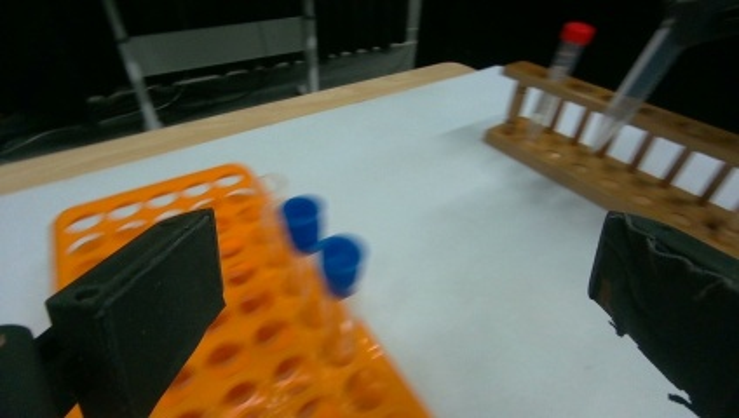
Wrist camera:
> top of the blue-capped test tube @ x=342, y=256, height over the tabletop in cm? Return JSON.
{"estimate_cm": 11.6}
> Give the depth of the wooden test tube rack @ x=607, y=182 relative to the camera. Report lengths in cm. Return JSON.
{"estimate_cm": 34.9}
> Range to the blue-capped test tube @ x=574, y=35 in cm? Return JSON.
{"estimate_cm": 31.8}
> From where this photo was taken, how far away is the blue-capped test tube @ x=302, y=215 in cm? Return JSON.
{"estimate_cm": 14.0}
